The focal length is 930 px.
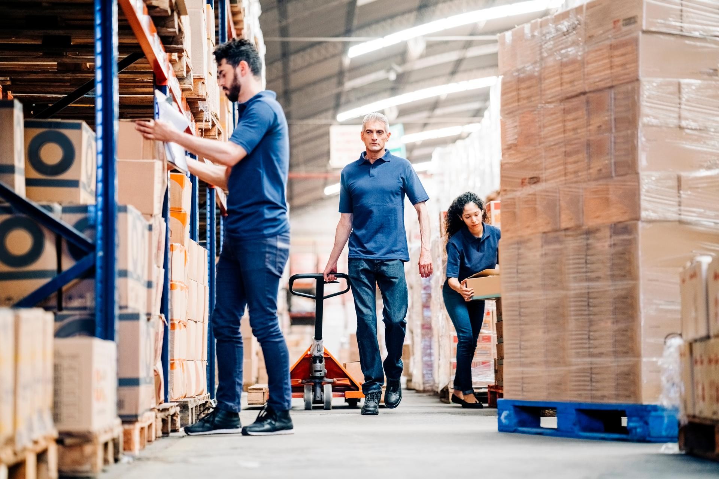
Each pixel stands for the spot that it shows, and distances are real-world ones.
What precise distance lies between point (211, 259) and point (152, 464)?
4341mm

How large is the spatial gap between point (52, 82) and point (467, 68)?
15484 millimetres

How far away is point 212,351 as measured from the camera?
26.2ft

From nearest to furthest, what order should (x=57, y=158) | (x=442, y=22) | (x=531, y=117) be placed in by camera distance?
(x=57, y=158), (x=531, y=117), (x=442, y=22)

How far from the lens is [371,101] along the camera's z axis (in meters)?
22.3

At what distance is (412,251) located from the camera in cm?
1224

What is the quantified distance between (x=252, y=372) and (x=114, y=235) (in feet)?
30.7

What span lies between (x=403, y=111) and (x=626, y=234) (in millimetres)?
20138

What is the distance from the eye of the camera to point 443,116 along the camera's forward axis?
2547 cm

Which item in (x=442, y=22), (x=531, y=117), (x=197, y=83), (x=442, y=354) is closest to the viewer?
(x=531, y=117)

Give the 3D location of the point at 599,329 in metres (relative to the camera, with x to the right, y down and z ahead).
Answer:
(1.15, 0.43, 4.47)

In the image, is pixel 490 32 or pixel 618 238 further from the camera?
pixel 490 32

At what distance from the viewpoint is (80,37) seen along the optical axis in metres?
5.32

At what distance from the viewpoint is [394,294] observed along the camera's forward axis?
6.79 metres

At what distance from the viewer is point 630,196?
14.4ft

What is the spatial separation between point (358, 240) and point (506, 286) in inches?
79.6

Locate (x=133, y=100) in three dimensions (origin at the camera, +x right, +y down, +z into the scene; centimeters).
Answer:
(-165, -102, 679)

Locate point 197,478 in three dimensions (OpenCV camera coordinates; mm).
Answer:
(-547, 805, 3133)

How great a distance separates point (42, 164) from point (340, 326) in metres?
21.6

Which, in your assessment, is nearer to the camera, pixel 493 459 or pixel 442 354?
pixel 493 459

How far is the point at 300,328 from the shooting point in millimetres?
26906

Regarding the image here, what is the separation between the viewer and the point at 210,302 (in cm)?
784

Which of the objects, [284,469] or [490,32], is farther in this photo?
[490,32]
